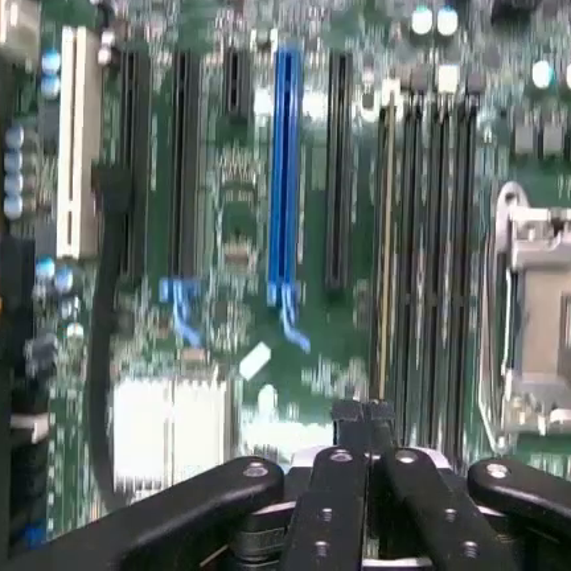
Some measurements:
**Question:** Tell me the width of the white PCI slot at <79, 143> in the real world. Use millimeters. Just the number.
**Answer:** 15

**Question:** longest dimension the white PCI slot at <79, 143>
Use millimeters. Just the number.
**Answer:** 89

